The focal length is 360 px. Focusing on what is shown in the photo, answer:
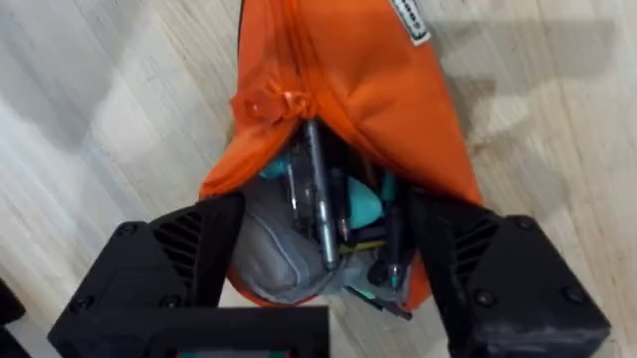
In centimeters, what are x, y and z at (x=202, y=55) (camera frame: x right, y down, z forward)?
(-7.9, -7.8, 23.8)

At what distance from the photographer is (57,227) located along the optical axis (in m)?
0.304

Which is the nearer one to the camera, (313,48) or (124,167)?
(313,48)

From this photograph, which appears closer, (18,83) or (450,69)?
(450,69)

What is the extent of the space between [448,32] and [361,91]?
0.072m

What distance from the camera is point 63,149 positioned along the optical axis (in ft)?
0.911

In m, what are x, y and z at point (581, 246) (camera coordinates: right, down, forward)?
(0.172, 0.048, 0.241)

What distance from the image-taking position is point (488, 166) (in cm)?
23.3

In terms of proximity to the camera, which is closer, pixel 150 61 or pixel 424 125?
pixel 424 125

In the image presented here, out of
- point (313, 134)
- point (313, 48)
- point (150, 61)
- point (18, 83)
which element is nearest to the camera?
point (313, 48)

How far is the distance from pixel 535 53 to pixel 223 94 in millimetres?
193

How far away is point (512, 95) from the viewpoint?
217mm

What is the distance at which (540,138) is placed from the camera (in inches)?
8.77

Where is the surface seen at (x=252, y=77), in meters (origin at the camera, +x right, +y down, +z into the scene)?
(-0.037, -0.051, 0.191)

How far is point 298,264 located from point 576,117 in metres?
0.190

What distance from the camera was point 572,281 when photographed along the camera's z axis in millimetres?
117

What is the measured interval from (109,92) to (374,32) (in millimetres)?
191

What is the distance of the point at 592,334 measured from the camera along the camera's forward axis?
10.2 centimetres

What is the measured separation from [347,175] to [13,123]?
26.0 cm

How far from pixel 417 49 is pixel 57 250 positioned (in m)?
0.331

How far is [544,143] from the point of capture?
22.3 centimetres

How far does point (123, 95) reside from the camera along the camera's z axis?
25.6 cm

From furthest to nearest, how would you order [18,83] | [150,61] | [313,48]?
[18,83] → [150,61] → [313,48]
